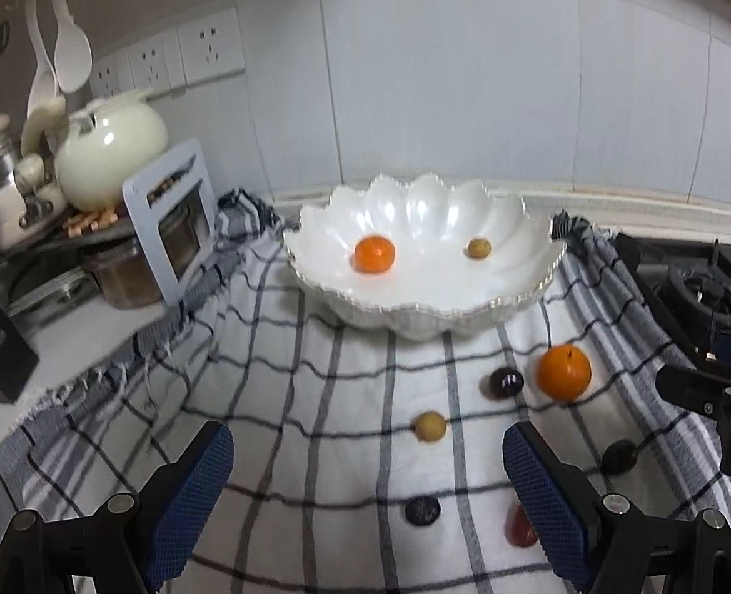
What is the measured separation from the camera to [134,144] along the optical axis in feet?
1.166

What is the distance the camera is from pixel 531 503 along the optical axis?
0.280 feet

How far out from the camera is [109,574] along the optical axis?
4.5 centimetres

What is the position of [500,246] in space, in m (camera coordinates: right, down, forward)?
(0.158, -0.060, 0.430)

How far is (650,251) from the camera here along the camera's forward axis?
0.337 meters

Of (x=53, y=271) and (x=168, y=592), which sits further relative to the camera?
(x=53, y=271)

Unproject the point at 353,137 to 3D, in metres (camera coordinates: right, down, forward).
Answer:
(-0.016, -0.212, 0.478)

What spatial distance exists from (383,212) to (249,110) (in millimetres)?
229

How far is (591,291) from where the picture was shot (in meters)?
0.367

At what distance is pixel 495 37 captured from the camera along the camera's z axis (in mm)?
381

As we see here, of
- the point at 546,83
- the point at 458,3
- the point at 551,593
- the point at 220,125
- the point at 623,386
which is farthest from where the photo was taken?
the point at 220,125

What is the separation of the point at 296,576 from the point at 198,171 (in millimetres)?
465

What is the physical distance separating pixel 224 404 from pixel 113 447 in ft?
0.375

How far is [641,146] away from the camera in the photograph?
1.442ft

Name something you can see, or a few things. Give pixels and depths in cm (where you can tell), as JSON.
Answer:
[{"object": "gas burner", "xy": [704, 291]}, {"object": "white scalloped bowl", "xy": [523, 272], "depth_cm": 38.0}, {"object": "yellow fruit", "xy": [430, 426], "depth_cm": 25.3}, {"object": "cream teapot", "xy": [113, 150], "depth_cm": 33.7}, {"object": "grey rack", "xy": [172, 222], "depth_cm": 41.8}, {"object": "checked cloth", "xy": [310, 522], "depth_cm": 21.5}]

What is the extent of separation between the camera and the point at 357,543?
7.99 inches

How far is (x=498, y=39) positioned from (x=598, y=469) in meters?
0.476

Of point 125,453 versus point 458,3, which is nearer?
point 125,453
